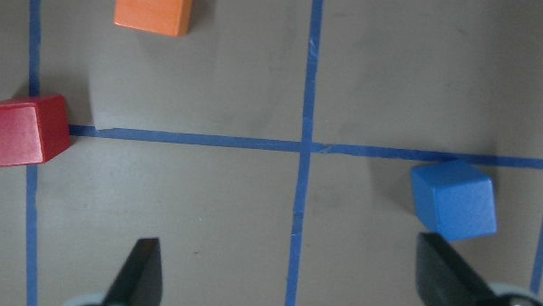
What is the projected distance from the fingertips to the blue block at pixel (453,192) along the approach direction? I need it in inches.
That'd be 6.9 in.

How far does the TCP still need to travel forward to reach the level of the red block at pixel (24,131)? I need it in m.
Approx. 0.167 m.

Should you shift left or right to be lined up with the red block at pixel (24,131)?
I'm going with left.

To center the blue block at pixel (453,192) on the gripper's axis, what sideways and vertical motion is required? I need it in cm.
Move the gripper 14.7 cm to the right and 4.2 cm down.

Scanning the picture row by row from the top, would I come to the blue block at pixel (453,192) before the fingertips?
Yes.

